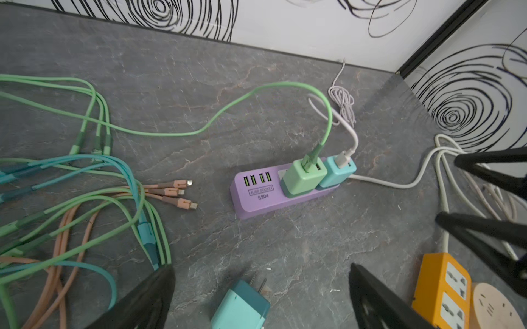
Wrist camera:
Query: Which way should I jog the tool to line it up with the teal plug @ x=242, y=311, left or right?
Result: Left.
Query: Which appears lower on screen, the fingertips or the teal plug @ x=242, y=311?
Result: The teal plug @ x=242, y=311.
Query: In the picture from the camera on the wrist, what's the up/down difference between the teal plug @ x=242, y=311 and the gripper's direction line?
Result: 10.4cm down.
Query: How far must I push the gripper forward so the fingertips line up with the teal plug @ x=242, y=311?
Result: 3.7cm.
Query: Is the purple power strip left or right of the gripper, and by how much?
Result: 0.3cm to the left.
